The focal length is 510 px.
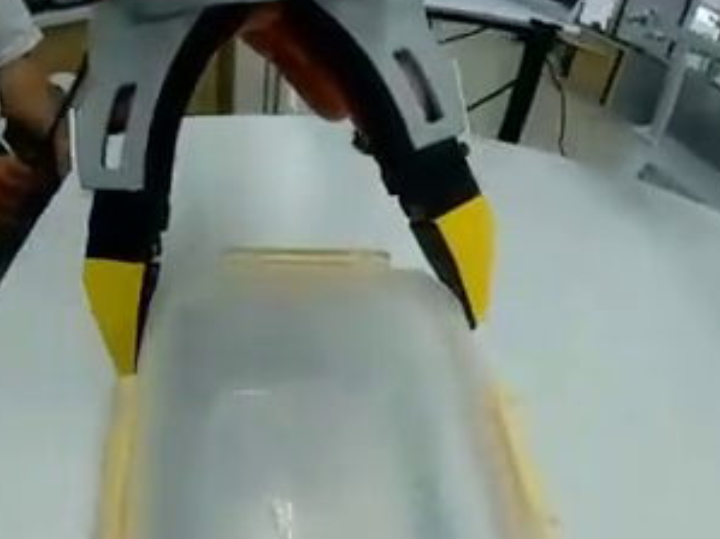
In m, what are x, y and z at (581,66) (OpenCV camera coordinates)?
(1.785, -1.804, 3.718)

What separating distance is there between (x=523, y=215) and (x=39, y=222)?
14.57 inches

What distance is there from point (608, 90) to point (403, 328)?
425.5cm

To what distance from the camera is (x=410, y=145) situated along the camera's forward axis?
163 millimetres

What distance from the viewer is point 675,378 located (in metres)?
0.286

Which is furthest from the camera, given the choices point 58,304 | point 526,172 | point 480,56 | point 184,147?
point 480,56

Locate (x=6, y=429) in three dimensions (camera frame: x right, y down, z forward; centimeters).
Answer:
(-16.5, 6.3, 18.6)

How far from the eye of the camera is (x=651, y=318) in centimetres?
33.3

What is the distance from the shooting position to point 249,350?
19.5cm

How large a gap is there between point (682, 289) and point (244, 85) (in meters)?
1.774

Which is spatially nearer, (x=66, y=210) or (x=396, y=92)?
(x=396, y=92)

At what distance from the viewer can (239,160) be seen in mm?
407

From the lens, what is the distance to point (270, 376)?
0.190 metres

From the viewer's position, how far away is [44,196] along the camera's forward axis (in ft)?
1.734

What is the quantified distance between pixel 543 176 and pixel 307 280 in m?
0.360

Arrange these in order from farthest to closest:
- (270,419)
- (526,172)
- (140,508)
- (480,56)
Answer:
(480,56) > (526,172) > (270,419) > (140,508)

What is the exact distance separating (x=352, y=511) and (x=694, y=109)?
12.970 feet

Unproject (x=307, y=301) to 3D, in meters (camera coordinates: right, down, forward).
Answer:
(-0.022, 0.013, 0.208)

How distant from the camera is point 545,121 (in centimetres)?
280.5

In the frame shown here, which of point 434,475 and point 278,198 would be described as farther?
point 278,198

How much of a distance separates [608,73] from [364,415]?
428.8 centimetres

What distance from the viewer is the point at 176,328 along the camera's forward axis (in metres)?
0.192

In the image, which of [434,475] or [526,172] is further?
[526,172]
